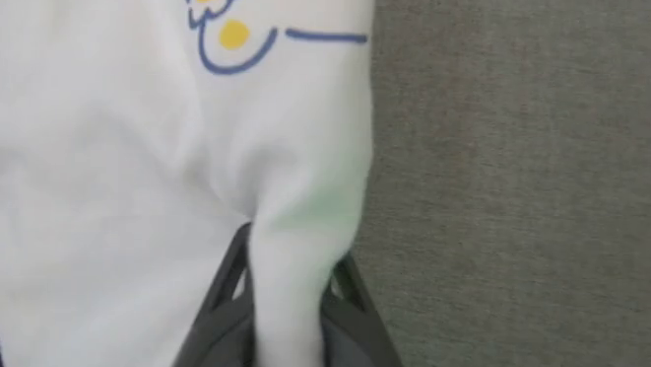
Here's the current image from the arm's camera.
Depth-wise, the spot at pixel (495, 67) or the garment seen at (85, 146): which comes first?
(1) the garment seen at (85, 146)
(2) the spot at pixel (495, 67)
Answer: 1
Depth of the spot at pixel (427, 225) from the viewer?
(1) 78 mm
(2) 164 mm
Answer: 2
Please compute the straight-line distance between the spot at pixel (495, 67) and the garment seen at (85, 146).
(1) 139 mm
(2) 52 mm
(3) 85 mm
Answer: 1
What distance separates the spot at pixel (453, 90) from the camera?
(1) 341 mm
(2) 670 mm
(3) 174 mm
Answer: 3
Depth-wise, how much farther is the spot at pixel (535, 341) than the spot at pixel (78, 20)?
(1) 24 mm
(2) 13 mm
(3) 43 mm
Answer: 3
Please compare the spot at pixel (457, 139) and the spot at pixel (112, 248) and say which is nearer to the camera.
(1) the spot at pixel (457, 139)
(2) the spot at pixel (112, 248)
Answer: 2
